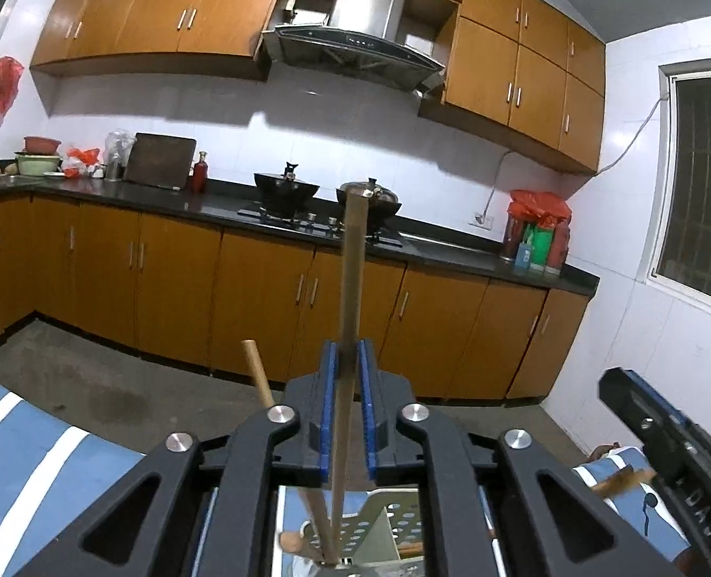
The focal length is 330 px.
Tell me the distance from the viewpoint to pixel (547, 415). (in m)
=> 1.71
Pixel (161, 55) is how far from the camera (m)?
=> 1.13
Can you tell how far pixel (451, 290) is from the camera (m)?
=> 1.44
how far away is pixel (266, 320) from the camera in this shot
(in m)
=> 1.37
